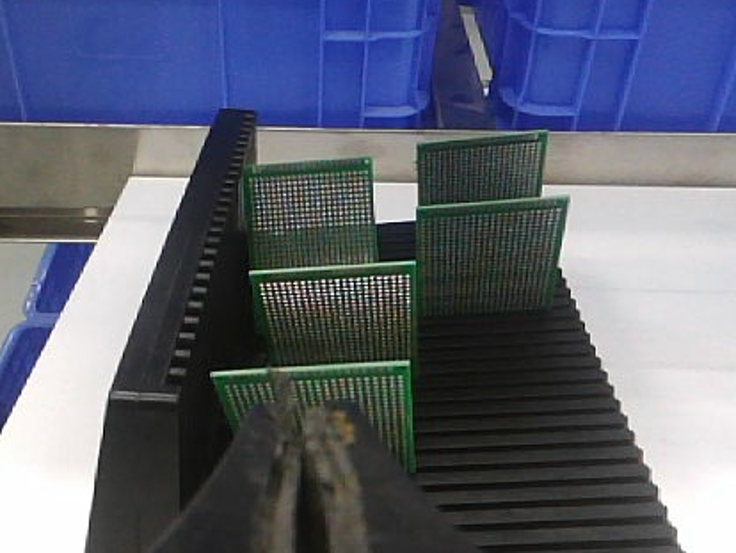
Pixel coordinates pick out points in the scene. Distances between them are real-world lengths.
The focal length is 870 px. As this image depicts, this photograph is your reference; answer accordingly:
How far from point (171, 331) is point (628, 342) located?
0.852ft

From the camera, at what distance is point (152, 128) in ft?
1.896

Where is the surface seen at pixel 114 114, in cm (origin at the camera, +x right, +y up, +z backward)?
(-17.3, 11.1, -58.3)

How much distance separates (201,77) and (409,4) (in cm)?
14.3

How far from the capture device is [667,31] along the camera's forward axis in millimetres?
567

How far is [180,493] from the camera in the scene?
25.8 cm

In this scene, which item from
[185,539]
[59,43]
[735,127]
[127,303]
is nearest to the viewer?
[185,539]

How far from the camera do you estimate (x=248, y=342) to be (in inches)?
14.53

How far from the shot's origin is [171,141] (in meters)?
0.584

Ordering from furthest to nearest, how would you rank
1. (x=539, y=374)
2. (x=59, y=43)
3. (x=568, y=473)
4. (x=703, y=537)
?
(x=59, y=43) → (x=539, y=374) → (x=703, y=537) → (x=568, y=473)

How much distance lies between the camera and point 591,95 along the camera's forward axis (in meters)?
0.594

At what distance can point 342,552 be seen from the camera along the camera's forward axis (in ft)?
0.290

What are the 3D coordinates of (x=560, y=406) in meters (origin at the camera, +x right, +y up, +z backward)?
(0.074, -0.050, -0.348)

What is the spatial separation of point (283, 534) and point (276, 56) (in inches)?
19.76

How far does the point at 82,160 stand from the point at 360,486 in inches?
21.27

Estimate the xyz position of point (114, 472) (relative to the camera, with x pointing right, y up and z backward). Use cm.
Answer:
(-7.4, -5.7, -25.1)

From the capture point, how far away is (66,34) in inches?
21.45

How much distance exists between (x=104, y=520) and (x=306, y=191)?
18.7 cm

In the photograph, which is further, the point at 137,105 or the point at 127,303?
the point at 137,105

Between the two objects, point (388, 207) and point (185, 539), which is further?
point (388, 207)

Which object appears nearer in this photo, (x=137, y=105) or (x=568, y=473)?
(x=568, y=473)

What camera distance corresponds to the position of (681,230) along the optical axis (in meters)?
0.562

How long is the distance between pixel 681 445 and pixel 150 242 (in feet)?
1.010
